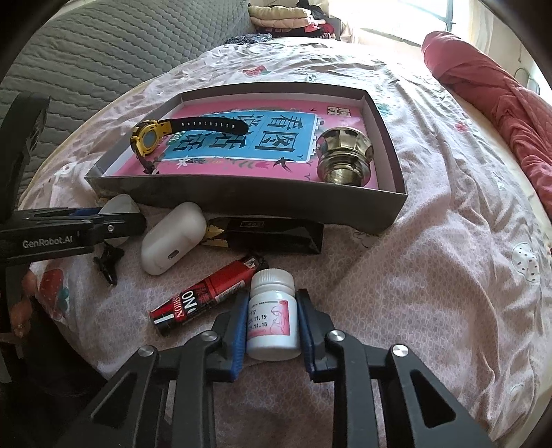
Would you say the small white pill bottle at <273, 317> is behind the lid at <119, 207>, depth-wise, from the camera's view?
no

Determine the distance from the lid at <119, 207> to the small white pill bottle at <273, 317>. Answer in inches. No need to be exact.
Roughly 7 in.

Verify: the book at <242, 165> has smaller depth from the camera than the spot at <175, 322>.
no

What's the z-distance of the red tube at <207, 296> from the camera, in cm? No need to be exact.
Depth: 11 cm.

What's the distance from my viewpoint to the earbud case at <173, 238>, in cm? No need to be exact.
The depth is 13 cm.

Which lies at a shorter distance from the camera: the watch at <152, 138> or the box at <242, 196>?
The box, it seems.

